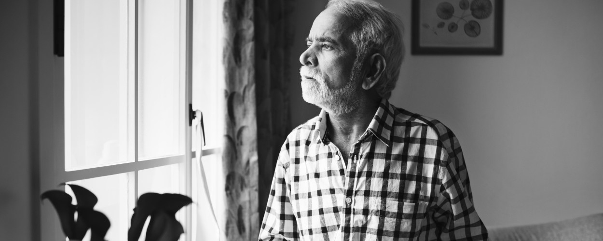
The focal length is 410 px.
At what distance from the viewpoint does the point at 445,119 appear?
2406 mm

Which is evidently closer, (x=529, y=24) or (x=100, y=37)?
(x=100, y=37)

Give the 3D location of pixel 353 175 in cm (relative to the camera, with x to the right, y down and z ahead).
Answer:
(13, 14, 101)

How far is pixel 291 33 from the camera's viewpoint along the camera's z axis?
7.57 feet

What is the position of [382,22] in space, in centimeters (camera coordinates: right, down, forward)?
(21, -25, 106)

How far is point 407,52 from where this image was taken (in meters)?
2.40

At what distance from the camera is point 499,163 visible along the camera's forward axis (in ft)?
7.79

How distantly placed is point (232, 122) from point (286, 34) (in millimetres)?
773

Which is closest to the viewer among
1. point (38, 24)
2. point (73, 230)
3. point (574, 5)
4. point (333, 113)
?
point (73, 230)

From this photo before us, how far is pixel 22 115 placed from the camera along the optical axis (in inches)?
32.7

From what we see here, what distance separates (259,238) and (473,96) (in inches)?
68.0

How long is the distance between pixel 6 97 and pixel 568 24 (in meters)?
2.60

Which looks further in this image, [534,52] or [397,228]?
[534,52]

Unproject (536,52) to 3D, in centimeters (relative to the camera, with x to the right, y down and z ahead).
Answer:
(132, -38, 231)

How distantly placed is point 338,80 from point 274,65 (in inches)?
44.7

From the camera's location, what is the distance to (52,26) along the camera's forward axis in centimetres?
90

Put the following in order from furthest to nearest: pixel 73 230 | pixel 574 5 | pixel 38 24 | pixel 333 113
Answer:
pixel 574 5, pixel 333 113, pixel 38 24, pixel 73 230

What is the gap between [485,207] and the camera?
2389 millimetres

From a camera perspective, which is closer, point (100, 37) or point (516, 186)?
point (100, 37)

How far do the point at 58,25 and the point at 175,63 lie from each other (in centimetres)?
61

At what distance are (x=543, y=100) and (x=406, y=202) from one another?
1.77 m

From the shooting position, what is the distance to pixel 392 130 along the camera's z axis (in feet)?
3.47

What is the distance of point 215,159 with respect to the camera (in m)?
1.78
